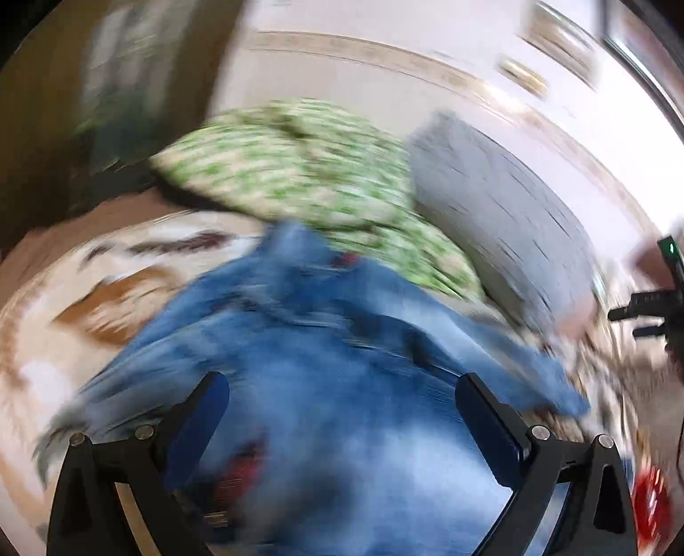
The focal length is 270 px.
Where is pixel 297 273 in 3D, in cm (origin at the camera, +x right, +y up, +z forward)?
(-5.0, 0.5, 30.4)

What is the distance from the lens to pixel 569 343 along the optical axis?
1.798 feet

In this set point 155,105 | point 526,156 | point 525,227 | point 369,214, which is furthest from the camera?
point 526,156

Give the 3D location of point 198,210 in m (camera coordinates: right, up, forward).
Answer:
(-0.247, 0.122, 0.419)

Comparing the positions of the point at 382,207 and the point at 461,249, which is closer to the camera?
the point at 382,207

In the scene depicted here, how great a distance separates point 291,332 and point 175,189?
369mm

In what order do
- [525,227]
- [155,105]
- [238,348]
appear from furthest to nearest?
[155,105] > [525,227] > [238,348]

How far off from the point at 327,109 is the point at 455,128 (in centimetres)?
33.7

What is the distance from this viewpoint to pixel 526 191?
0.530m

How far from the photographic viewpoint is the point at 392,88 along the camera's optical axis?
0.752m

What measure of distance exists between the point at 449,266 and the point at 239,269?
0.397 m

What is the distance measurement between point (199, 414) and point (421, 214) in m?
0.556

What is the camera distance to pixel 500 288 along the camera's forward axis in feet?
1.641

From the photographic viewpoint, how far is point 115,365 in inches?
5.54

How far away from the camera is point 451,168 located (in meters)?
0.553

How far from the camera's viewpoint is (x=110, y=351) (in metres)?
0.151

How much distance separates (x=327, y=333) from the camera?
0.790 ft

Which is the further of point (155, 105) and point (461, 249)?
point (155, 105)

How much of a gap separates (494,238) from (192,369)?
1.773ft

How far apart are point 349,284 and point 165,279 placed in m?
0.198

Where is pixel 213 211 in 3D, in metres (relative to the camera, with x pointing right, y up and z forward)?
(-0.221, 0.118, 0.429)

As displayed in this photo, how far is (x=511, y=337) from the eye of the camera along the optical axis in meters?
0.435

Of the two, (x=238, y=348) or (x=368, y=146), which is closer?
(x=238, y=348)
